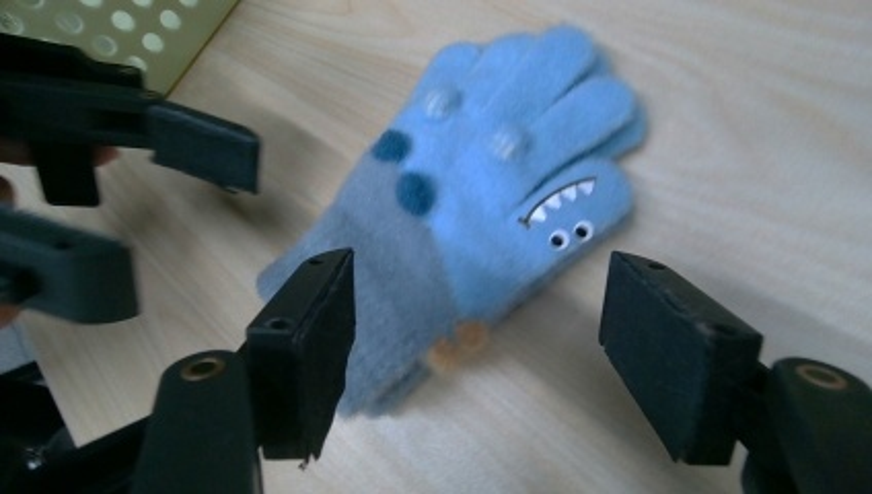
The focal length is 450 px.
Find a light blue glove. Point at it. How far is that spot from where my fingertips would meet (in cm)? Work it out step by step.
Where the fingertips would meet: at (470, 273), depth ≈ 11.2 cm
Light blue glove: at (482, 196), depth ≈ 14.0 cm
Forward = object depth − fingertip depth = 14.0 − 11.2 = 2.8 cm
Right of the fingertips ≈ 0.6 cm
Down from the fingertips ≈ -2.2 cm
Straight-line distance = √(forward² + right² + down²) = √(2.8² + 0.6² + (-2.2)²) = 3.6 cm
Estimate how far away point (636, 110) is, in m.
0.138
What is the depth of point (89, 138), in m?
0.152
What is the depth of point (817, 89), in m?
0.123
